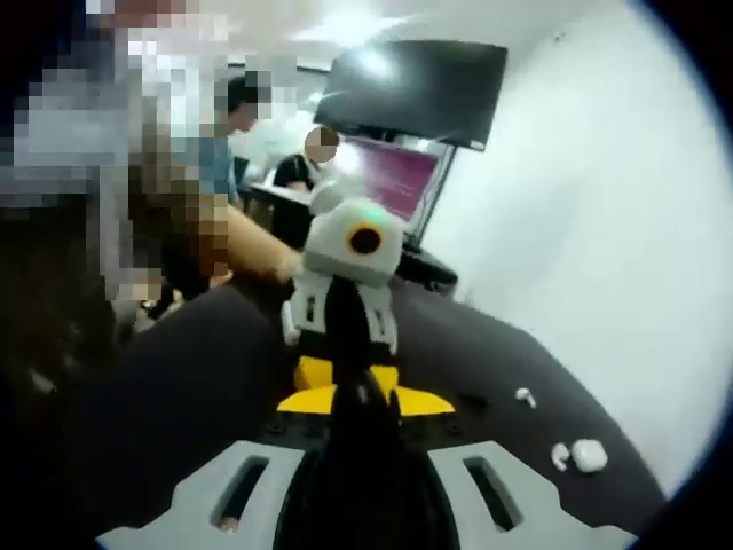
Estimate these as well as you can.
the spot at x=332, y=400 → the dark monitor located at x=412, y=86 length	74.9 centimetres
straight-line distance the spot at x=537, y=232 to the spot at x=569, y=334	41.2 centimetres
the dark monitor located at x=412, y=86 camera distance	52.5 centimetres
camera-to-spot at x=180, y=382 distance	10.6 centimetres
